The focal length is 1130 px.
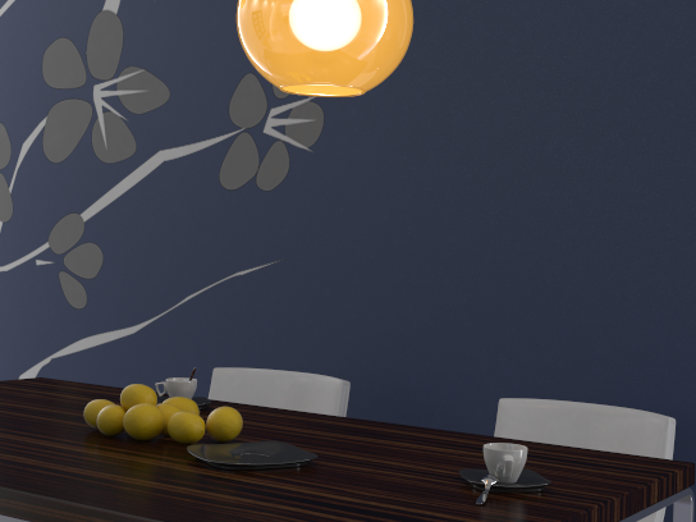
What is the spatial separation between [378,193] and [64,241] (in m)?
1.61

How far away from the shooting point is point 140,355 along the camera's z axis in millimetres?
4651

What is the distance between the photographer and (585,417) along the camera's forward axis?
10.4 feet

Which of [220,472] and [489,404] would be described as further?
[489,404]

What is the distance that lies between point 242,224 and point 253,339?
1.45 ft

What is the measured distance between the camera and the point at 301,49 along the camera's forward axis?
2145mm

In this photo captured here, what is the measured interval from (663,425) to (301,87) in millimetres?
1365

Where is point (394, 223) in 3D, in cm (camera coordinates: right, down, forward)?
(16, -13, 397)

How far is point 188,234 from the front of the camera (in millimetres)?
4514

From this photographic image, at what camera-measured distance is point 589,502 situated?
1983 mm

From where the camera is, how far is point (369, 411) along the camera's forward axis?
402cm

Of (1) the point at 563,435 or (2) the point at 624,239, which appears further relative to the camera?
(2) the point at 624,239

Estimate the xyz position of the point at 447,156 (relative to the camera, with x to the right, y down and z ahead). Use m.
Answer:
(0.34, -0.36, 3.86)

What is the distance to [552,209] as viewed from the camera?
364 centimetres

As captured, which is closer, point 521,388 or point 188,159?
point 521,388

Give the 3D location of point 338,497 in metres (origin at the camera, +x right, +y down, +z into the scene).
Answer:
(-0.02, 0.40, 1.96)

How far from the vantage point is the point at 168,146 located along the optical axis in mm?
4588

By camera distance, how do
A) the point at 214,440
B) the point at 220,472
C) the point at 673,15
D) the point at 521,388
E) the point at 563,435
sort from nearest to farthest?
the point at 220,472 < the point at 214,440 < the point at 563,435 < the point at 673,15 < the point at 521,388

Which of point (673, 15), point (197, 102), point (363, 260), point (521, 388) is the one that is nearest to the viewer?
point (673, 15)

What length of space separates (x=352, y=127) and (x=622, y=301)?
1.18 m

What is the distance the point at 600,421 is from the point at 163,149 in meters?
2.24

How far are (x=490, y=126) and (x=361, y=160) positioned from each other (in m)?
0.53

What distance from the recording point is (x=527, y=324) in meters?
3.68
